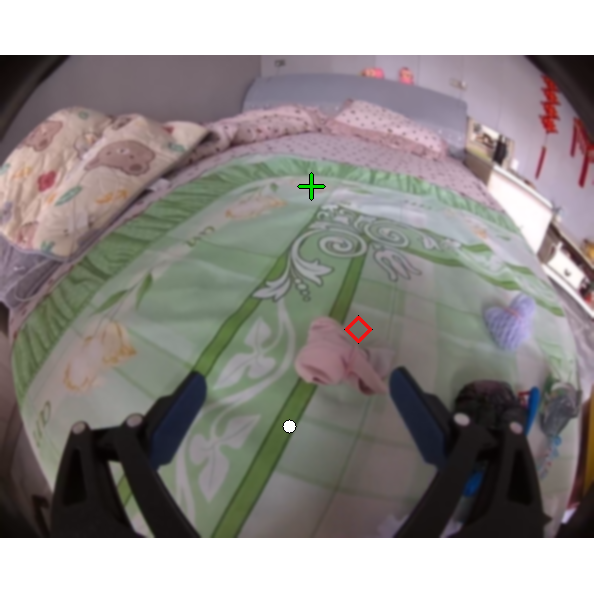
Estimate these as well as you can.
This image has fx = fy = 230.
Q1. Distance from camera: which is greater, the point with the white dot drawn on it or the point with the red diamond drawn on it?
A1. The point with the red diamond drawn on it is the more distant one.

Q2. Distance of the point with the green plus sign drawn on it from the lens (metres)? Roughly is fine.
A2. 0.46 meters, roughly.

